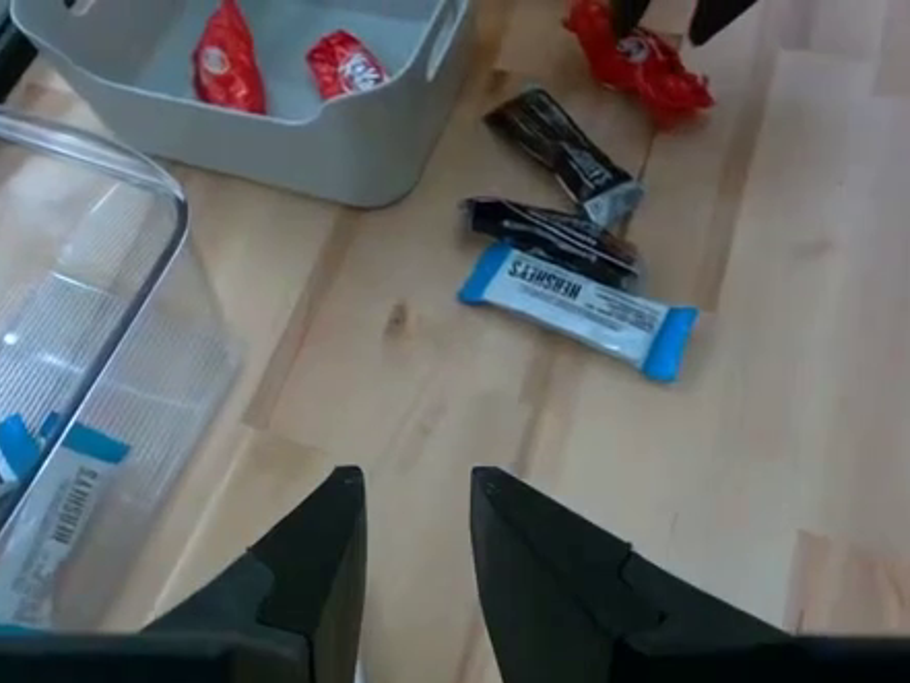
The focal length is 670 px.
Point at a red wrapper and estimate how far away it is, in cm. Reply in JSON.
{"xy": [345, 64], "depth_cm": 34.0}
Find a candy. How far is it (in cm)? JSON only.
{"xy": [630, 327], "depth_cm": 27.2}
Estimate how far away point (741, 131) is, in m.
0.312
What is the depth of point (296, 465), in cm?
28.1
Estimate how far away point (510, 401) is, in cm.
27.8
